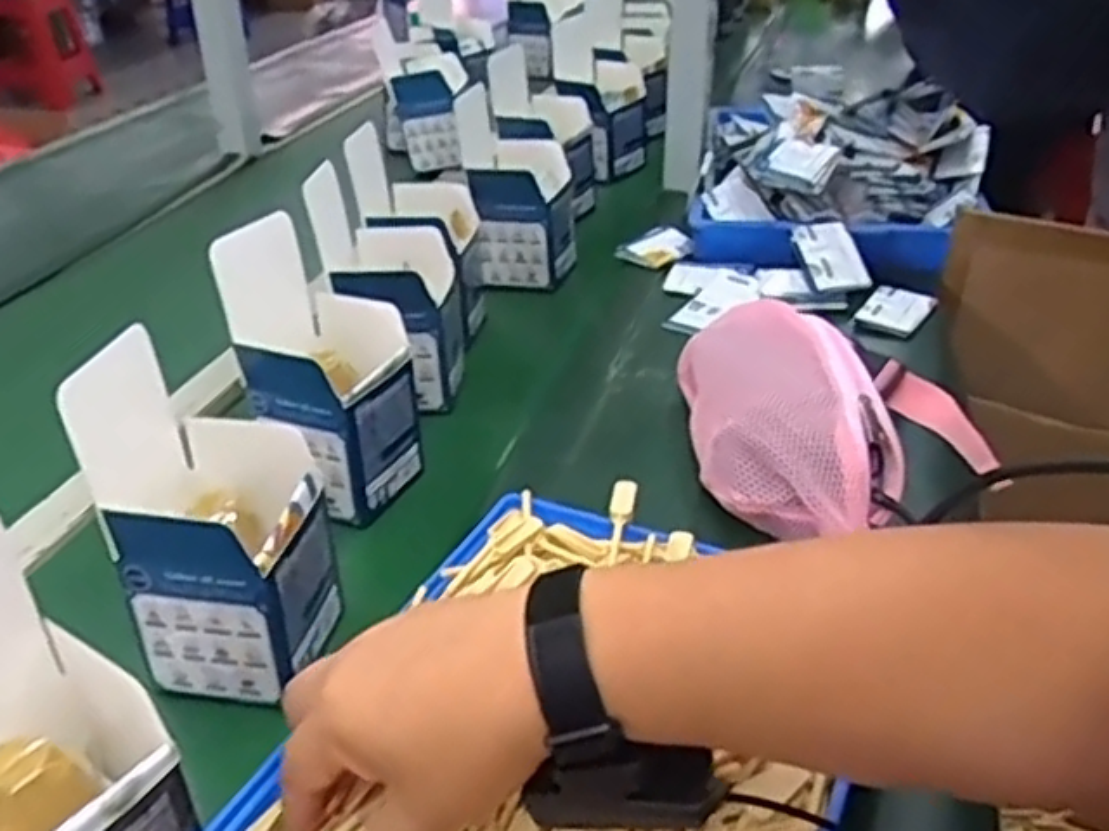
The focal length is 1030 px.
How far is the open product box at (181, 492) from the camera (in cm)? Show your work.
Edges: (142, 323), (276, 704)
Physical size ≈ 21.1 cm
Size in pixels = √((276 − 142)² + (704 − 323)²) = 404 px
Depth = focal length × physical size / size in pixels = 1030 × 21.1 / 404 = 53.8 cm
